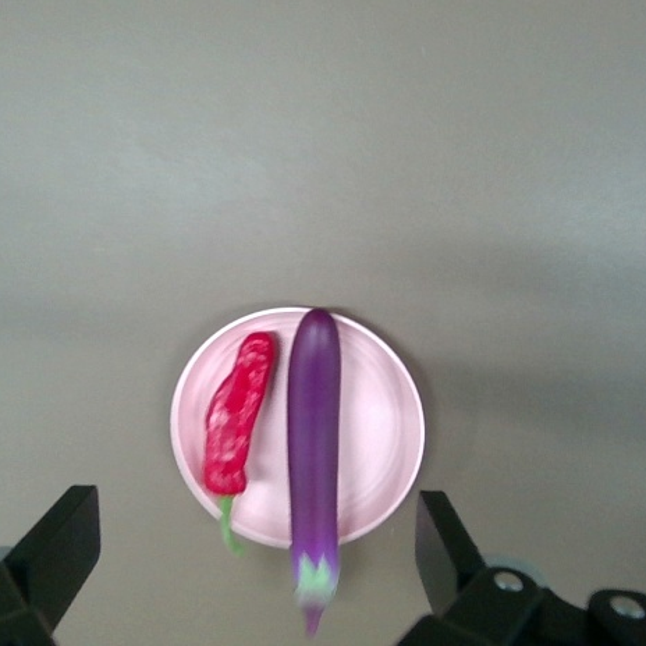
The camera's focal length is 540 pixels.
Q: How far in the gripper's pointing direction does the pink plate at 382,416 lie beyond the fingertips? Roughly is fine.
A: That'd be 0.26 m.
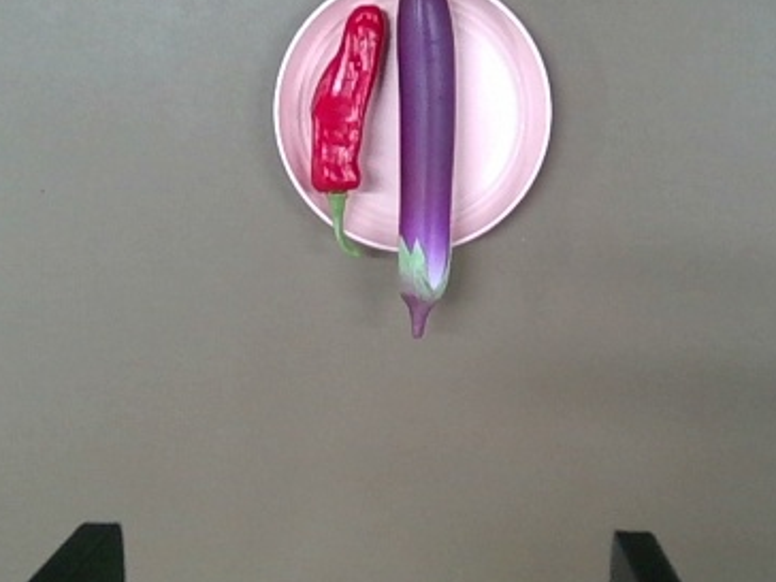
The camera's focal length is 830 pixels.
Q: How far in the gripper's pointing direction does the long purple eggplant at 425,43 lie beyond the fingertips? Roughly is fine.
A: That'd be 0.41 m.
